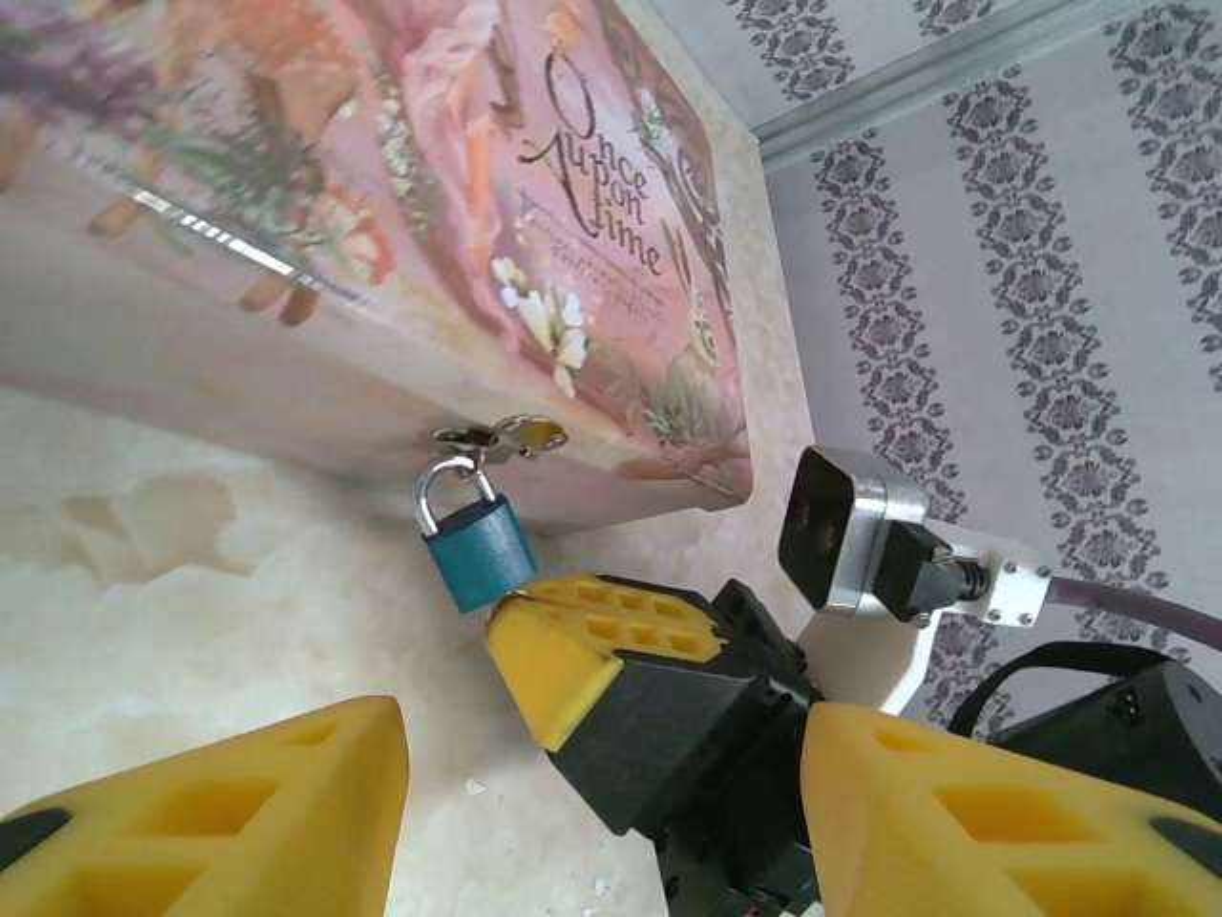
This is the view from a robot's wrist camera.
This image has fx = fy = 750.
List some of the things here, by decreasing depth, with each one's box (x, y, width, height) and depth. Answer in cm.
teal padlock: [414, 455, 124, 158]; 19.5 cm
pink floral box: [0, 0, 750, 529]; 13.1 cm

